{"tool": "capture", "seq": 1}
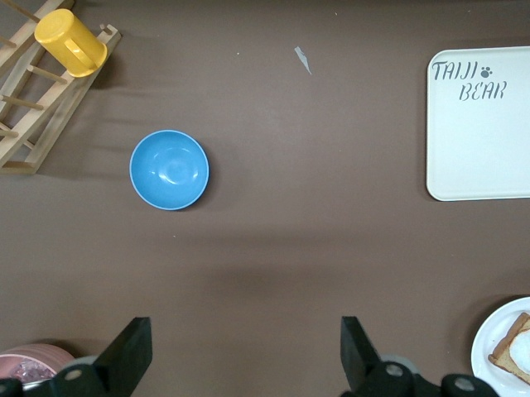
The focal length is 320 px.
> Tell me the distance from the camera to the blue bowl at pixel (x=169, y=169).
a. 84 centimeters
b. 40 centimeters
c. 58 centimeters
c. 58 centimeters
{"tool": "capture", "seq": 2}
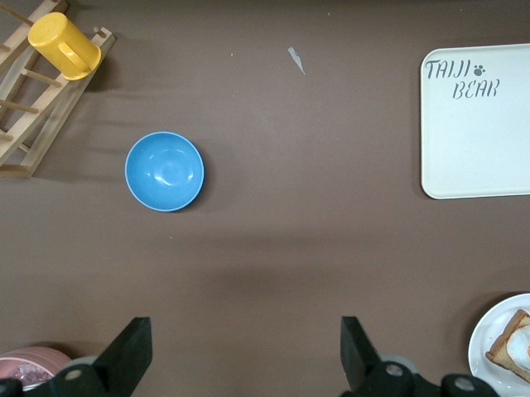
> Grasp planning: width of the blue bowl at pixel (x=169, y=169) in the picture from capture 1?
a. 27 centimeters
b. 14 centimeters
b. 14 centimeters
